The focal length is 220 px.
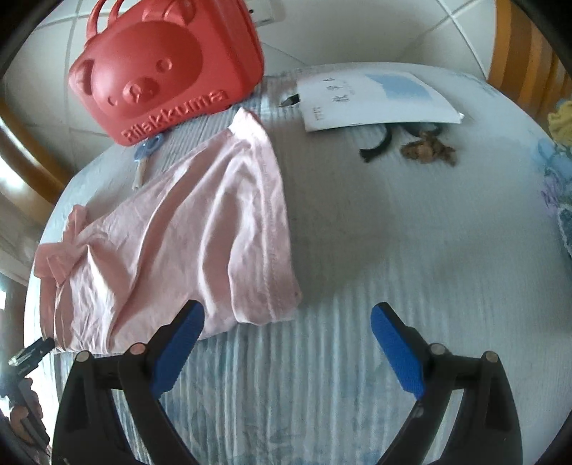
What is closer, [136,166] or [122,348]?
[122,348]

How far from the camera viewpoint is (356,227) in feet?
0.528

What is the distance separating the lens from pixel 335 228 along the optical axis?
0.540 ft

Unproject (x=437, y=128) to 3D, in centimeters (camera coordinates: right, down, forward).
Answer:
(17.5, -12.8, 18.4)

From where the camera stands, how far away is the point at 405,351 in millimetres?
71

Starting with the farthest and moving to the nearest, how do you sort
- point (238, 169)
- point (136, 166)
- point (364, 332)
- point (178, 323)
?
point (136, 166), point (238, 169), point (364, 332), point (178, 323)

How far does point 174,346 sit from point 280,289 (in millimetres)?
74

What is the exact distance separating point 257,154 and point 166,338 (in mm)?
159

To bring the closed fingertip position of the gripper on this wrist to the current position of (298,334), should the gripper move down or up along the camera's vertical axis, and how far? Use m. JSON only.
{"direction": "down", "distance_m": 0.026}

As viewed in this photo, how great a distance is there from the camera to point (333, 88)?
0.761 feet

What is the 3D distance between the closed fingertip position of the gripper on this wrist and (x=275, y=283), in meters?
0.013

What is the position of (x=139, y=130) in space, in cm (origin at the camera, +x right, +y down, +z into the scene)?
(-23.7, -17.9, 26.7)

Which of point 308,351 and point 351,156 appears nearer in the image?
point 308,351

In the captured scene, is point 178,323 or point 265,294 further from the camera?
point 265,294

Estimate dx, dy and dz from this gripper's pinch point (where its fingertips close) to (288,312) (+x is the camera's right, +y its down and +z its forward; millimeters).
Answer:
(0, 9, 4)

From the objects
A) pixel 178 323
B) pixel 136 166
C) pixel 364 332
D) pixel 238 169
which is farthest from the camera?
pixel 136 166

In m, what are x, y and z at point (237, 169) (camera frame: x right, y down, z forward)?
(-0.044, -0.064, 0.188)

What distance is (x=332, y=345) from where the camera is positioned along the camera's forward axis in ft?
0.424

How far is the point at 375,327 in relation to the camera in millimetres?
102

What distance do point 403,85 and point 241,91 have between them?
22.2cm

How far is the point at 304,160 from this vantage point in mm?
201

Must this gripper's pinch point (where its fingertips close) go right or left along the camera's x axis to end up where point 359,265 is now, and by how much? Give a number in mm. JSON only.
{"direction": "right", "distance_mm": 51}

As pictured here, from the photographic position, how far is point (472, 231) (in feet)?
0.443

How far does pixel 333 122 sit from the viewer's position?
0.671ft

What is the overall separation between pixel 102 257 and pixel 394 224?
1.000ft

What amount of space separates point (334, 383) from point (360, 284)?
0.227 ft

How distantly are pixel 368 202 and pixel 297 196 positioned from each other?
2.35 inches
